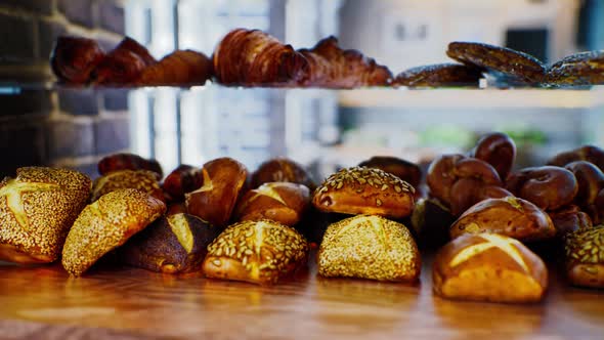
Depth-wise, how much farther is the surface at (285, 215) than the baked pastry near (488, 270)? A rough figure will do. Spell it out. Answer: Five inches.
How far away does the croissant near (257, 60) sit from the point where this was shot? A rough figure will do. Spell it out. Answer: Thirty-five inches.
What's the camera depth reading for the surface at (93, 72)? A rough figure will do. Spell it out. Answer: Thirty-seven inches.
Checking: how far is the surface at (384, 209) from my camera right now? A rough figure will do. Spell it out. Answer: Thirty inches.
